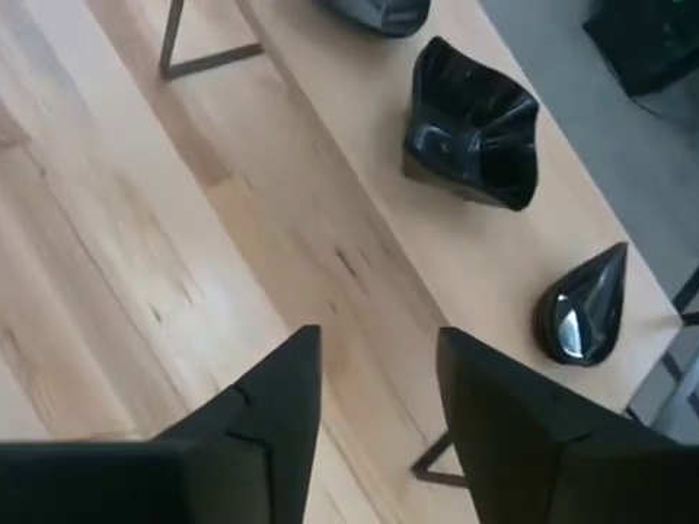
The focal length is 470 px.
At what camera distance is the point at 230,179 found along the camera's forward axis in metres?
0.42

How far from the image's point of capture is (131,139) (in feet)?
1.29

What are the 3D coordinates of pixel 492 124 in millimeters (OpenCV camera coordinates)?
(92, -88, 309)

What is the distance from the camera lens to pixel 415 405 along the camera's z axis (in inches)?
16.53

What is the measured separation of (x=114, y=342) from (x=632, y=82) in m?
2.58

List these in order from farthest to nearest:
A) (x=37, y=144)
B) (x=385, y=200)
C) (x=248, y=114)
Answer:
(x=248, y=114), (x=37, y=144), (x=385, y=200)

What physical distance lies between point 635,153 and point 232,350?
7.550 feet

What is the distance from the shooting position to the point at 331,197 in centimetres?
46.1

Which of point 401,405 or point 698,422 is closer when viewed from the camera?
point 401,405

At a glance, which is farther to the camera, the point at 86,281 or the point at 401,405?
the point at 401,405

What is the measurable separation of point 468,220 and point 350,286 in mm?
148

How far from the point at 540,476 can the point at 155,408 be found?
0.32 m

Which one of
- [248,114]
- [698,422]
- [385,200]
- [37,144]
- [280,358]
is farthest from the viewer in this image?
[698,422]

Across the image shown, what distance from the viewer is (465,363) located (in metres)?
0.09

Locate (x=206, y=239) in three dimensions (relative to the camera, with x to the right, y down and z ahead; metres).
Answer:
(-0.121, -0.019, 0.392)

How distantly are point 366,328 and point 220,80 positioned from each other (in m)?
0.28

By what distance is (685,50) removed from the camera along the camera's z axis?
6.828 ft

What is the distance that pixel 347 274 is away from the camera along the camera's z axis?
438mm

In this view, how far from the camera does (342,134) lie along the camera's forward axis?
0.30 metres

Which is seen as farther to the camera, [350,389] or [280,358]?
[350,389]

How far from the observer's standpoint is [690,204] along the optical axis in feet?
7.17

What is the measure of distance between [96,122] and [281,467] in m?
0.41

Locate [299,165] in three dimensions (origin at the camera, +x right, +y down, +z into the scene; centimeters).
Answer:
(-5.0, -9.4, 45.9)
